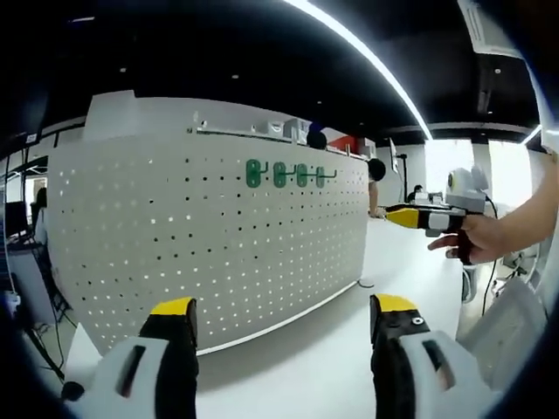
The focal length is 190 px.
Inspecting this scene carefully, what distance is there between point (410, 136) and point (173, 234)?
5.961 m

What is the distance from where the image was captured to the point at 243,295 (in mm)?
294

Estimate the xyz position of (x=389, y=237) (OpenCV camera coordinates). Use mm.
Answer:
(668, 151, 996)

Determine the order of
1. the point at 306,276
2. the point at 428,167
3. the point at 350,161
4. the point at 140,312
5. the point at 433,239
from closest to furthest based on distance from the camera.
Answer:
the point at 140,312 → the point at 306,276 → the point at 350,161 → the point at 433,239 → the point at 428,167

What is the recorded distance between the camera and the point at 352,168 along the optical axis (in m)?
0.447

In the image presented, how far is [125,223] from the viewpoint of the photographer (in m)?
0.177

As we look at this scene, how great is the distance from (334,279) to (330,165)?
28.7cm

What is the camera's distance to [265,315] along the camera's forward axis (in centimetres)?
32.6

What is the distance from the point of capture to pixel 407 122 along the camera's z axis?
3524 millimetres

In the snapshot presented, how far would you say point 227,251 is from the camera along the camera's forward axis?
27.1cm

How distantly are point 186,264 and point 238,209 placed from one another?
0.115 metres

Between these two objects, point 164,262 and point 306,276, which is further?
point 306,276

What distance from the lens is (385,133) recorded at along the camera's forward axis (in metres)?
4.189

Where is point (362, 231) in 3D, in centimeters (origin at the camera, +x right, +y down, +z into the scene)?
(24.0, 5.5, 51.0)

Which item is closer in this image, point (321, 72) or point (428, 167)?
point (321, 72)

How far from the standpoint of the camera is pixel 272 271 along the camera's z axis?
32.6 cm

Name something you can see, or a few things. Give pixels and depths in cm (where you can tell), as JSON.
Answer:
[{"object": "shelf", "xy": [244, 133]}, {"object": "white perforated mounting board", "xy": [218, 244], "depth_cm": 26.2}, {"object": "white table", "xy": [332, 358], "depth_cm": 24.8}]

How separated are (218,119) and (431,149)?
18.004 ft
